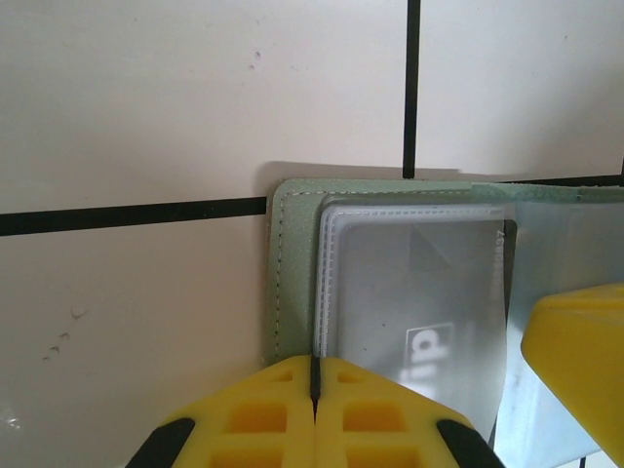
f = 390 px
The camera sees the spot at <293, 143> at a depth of 3 in.
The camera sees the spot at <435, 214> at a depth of 4 in.
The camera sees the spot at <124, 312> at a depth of 3 in.
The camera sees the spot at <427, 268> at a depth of 4 in.
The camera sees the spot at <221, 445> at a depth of 2 in.
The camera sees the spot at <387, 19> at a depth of 4 in.
